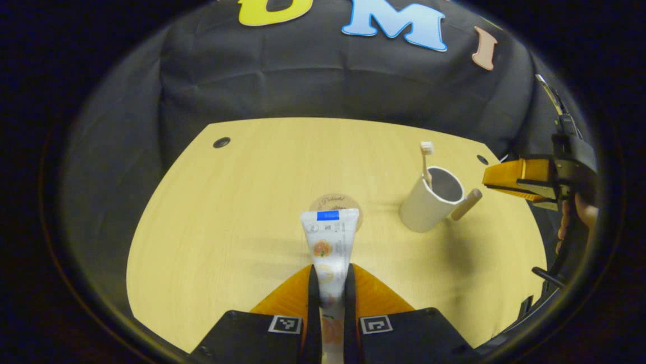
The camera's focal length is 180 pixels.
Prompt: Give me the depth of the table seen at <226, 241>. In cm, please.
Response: 27.8 centimetres

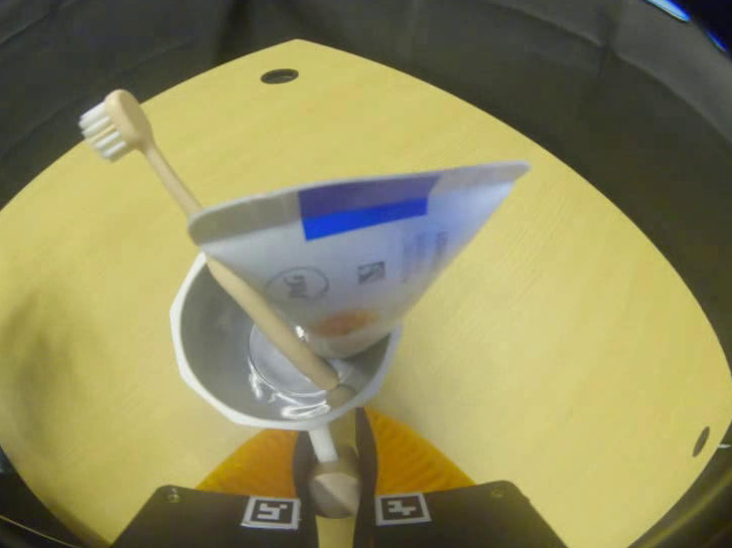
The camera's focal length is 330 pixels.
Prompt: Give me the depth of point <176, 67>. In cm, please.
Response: 67.1 centimetres

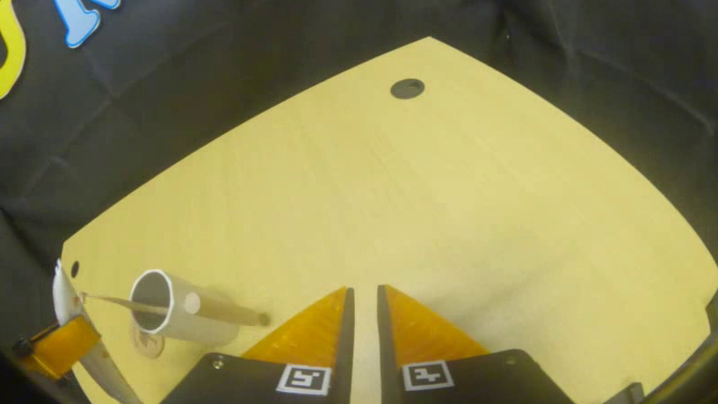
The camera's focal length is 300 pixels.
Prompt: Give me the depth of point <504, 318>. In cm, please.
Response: 22.7 centimetres

